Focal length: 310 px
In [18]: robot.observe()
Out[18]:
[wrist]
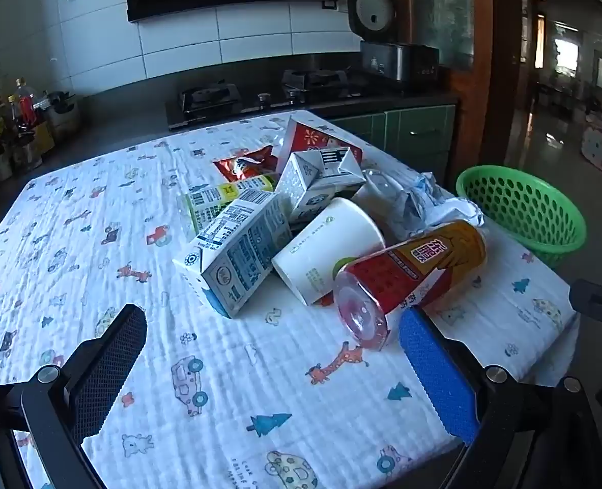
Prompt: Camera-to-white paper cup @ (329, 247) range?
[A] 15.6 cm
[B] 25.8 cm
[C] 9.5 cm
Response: B

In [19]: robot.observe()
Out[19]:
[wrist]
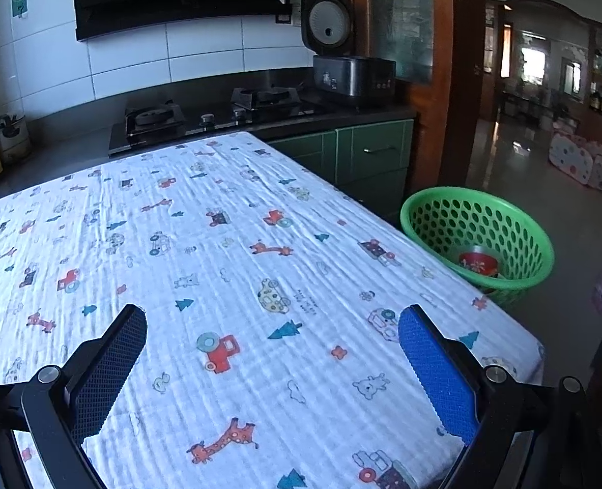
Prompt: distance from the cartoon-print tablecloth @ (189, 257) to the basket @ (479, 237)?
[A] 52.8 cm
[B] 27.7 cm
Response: A

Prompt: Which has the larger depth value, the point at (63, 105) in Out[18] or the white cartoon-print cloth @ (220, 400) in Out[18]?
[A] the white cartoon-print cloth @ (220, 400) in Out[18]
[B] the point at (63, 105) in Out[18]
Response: B

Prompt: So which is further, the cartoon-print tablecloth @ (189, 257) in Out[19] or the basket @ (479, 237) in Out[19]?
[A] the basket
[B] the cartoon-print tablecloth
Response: A

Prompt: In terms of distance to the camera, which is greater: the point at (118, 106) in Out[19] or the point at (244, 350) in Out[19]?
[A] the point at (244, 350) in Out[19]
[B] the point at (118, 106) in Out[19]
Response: B

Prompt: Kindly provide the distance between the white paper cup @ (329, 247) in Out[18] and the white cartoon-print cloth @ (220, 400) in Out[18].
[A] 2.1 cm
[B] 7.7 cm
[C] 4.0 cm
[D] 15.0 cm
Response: D

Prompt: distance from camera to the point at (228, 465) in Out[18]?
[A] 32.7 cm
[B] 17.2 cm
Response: B

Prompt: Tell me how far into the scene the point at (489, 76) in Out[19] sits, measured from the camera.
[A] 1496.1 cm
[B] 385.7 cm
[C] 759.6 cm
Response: B

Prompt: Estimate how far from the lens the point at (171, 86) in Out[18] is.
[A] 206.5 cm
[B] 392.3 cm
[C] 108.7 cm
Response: C

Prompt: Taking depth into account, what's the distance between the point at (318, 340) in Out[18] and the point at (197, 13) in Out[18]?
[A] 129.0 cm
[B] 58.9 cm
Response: A

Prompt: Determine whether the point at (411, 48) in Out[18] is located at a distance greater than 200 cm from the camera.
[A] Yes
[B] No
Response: B

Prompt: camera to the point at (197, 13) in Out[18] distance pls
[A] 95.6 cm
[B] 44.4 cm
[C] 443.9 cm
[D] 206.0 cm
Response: A

